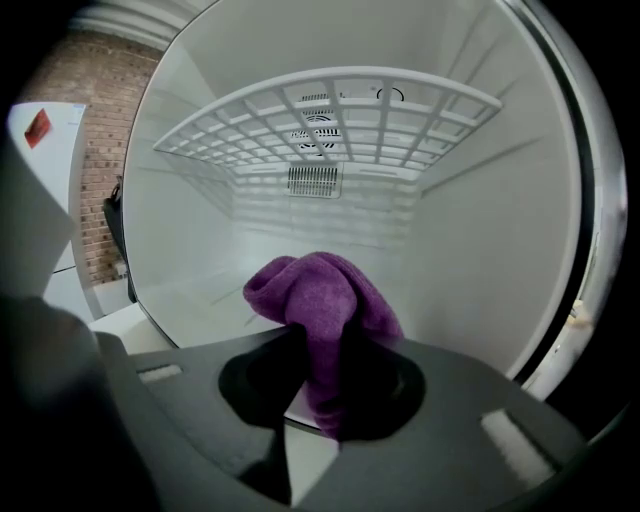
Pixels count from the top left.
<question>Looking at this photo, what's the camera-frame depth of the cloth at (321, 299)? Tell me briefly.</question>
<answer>It's about 8.6 centimetres away.</answer>
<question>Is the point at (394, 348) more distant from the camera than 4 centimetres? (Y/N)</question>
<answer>Y</answer>
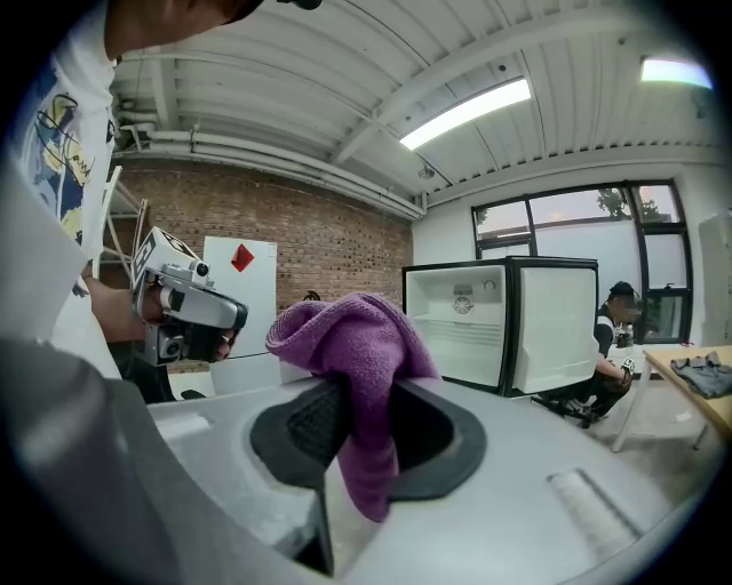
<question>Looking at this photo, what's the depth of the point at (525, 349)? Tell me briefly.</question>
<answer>It's about 34.0 centimetres away.</answer>
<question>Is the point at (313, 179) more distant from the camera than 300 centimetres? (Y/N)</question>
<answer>N</answer>
